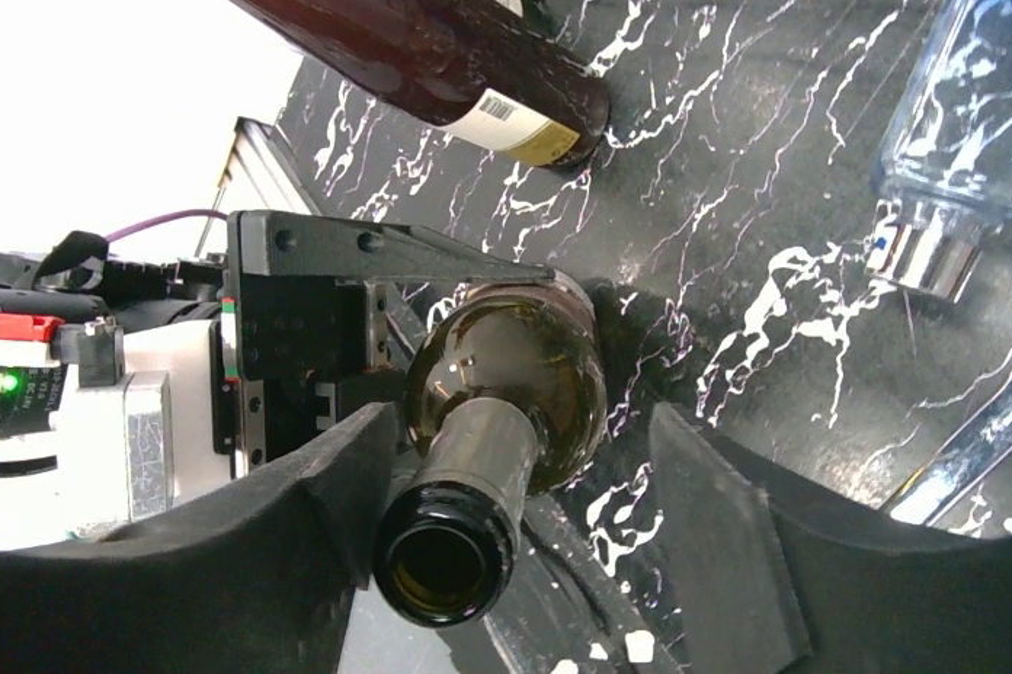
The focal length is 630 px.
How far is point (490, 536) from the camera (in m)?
0.129
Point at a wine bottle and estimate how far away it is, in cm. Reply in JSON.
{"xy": [455, 520], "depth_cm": 12.8}
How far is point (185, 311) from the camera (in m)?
0.275
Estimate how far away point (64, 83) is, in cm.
62.4
